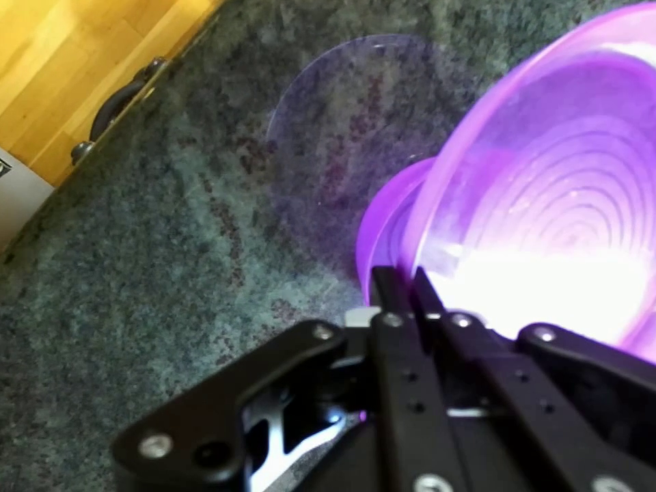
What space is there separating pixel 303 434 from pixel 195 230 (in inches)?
6.14

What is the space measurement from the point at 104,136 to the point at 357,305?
0.16 meters

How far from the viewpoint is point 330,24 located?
238mm

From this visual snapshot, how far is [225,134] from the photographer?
24.1 cm

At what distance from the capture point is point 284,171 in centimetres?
25.5

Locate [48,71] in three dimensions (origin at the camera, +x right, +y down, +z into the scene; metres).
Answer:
(-0.558, -0.349, 0.978)

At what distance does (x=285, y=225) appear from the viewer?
0.870ft

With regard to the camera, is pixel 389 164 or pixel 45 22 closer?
pixel 389 164

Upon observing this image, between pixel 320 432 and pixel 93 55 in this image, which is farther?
pixel 93 55

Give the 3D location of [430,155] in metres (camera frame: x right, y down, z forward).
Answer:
(0.055, -0.049, 0.276)

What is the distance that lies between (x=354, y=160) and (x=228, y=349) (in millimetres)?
126

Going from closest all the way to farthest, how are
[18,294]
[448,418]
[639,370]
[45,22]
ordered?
[448,418], [639,370], [18,294], [45,22]

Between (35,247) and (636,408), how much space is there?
0.796 ft

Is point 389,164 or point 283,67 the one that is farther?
point 389,164

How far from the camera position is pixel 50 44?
963 mm

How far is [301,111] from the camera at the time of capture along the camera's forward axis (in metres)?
0.25

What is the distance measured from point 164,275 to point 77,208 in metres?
0.05

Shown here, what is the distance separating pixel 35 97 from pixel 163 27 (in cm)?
29.4

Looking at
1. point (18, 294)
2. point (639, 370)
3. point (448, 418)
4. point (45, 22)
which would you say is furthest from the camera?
point (45, 22)

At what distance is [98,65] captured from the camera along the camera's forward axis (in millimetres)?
1001

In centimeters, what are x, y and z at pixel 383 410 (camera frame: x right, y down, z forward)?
(1.0, 2.9, 8.8)

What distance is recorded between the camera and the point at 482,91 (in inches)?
10.74

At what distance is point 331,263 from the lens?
0.28m
